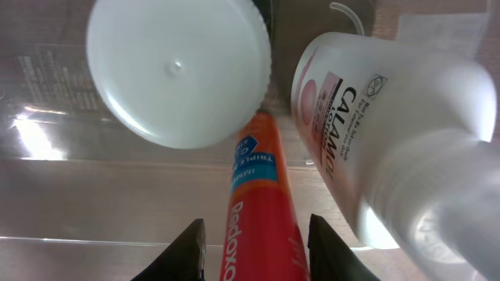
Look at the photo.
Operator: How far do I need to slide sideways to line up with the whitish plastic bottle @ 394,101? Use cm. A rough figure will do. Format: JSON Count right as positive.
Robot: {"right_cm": 4}
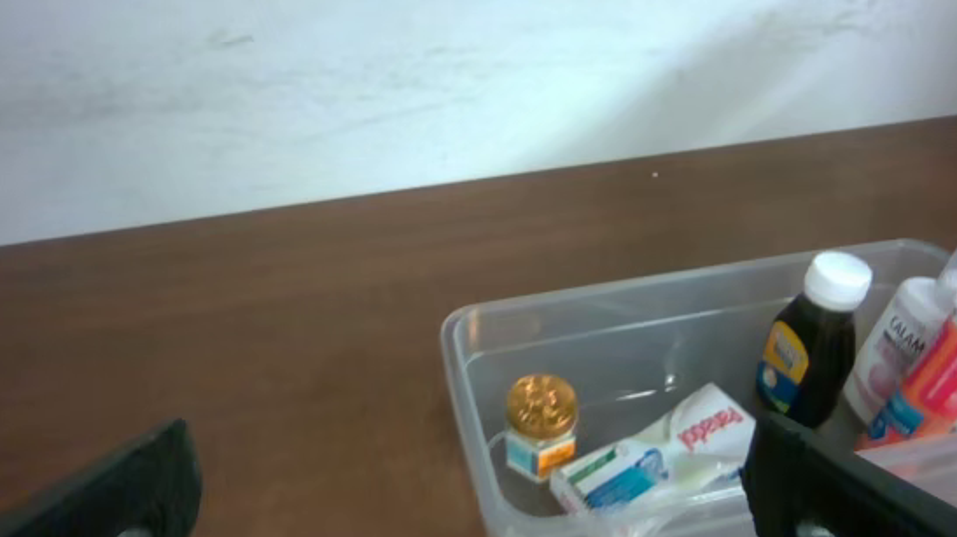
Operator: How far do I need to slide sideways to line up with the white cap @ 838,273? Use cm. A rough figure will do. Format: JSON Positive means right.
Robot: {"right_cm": 20}
